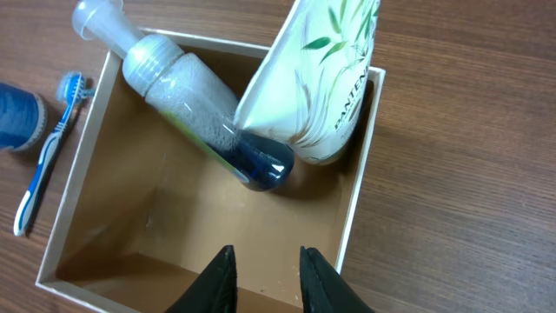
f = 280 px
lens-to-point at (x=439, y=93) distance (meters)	0.255
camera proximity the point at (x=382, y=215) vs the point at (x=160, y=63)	point at (x=160, y=63)
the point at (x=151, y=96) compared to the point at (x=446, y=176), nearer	point at (x=151, y=96)
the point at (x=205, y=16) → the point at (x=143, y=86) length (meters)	0.166
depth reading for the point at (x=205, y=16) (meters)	0.306
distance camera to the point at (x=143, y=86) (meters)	0.180
